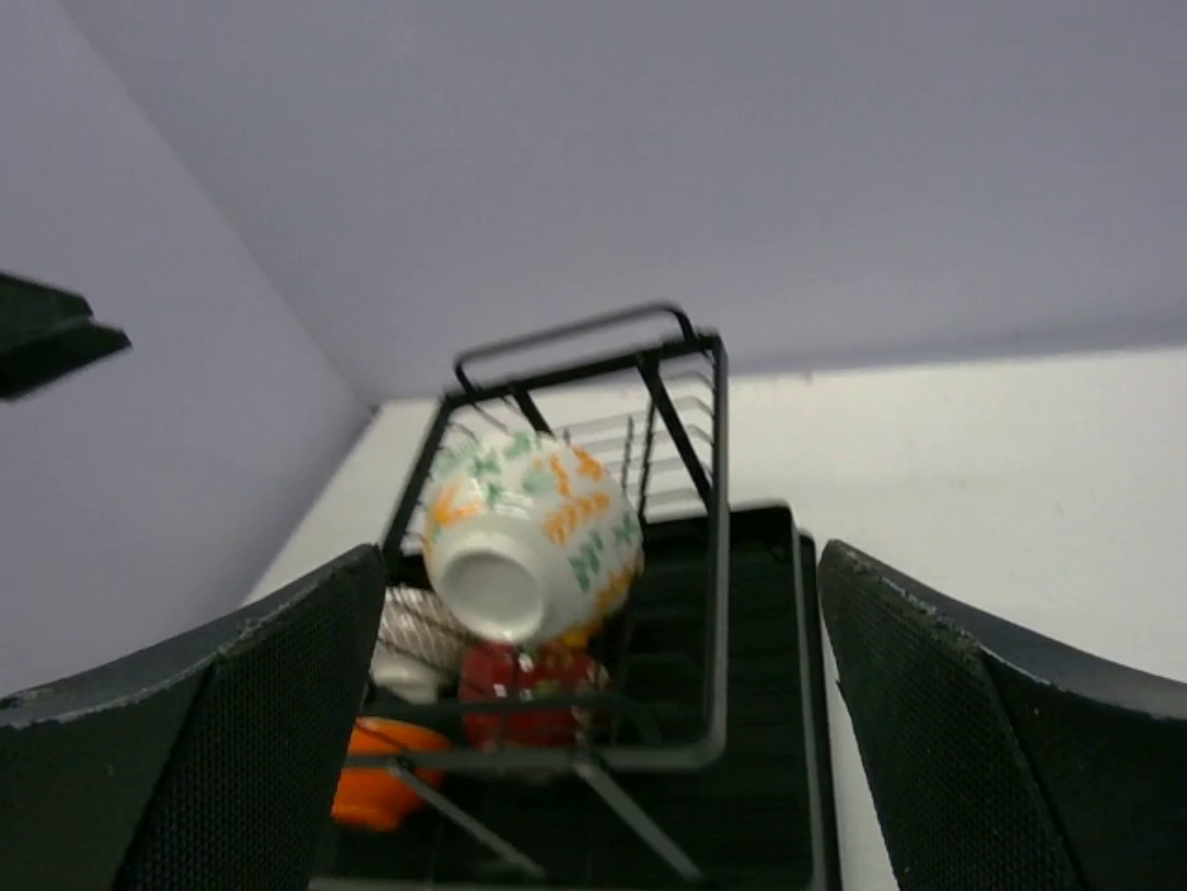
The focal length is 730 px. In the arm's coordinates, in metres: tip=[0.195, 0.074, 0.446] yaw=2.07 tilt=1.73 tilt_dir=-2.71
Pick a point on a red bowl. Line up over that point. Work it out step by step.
Red bowl: at (496, 672)
Spot straight below the gripper: below the image
Error right in the image ≈ -0.191 m
Error up in the image ≈ 0.182 m
Image right, in the arm's axes = (cos(yaw), sin(yaw)) = (cos(2.07), sin(2.07)) = (-0.479, 0.878)
Image up, in the arm's axes = (-sin(yaw), cos(yaw)) = (-0.878, -0.479)
Move = error right × image right + error up × image up = -0.191 × (-0.479, 0.878) + 0.182 × (-0.878, -0.479) = (-0.068, -0.255) m
Target = tip + move = (0.195, 0.074) + (-0.068, -0.255) = (0.127, -0.181) m
Length of the move = √((-0.068)² + (-0.255)²) = 0.264 m
Lined up to begin with (within 0.02 m)? 0.264 ≥ 0.02, so no
